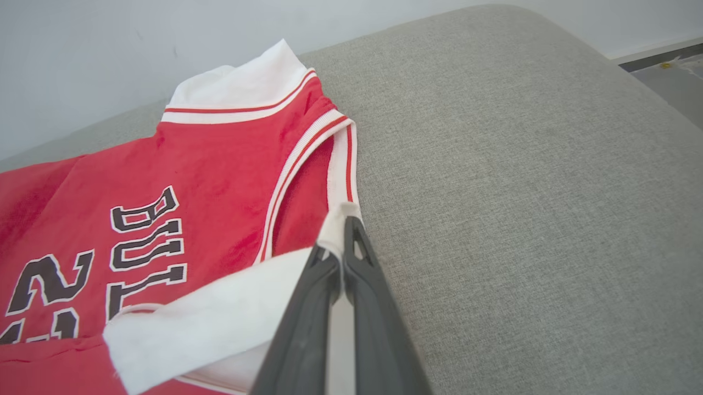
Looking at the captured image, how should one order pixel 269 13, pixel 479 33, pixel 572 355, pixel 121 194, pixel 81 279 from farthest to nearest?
1. pixel 269 13
2. pixel 479 33
3. pixel 121 194
4. pixel 81 279
5. pixel 572 355

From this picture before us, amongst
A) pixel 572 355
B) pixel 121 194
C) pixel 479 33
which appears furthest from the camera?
pixel 479 33

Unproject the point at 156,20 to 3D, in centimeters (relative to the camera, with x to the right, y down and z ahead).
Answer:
(-28.9, -29.1, 37.8)

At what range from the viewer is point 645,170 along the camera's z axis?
0.576 feet

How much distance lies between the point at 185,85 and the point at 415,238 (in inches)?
9.65

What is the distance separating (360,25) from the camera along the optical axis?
1.454 ft

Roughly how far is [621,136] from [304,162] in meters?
0.239

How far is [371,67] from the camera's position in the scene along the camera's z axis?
0.275 meters

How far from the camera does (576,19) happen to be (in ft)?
1.647

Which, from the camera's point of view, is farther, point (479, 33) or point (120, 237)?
point (479, 33)

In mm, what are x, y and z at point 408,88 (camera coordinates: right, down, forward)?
(51, -119, 245)

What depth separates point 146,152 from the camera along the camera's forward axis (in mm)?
231

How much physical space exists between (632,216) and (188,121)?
0.338 metres

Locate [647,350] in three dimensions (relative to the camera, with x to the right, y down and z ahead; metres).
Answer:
(0.152, 0.069, 0.128)

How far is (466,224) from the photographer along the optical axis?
170 mm

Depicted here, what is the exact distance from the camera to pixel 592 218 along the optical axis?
0.163 meters

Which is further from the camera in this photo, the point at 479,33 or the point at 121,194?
the point at 479,33

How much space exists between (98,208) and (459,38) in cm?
38.5

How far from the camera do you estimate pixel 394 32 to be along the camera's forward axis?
32.0cm

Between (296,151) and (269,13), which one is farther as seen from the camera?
(269,13)

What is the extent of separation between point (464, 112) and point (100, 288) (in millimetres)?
302

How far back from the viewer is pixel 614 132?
195 mm

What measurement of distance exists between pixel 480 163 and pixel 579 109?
0.105 m
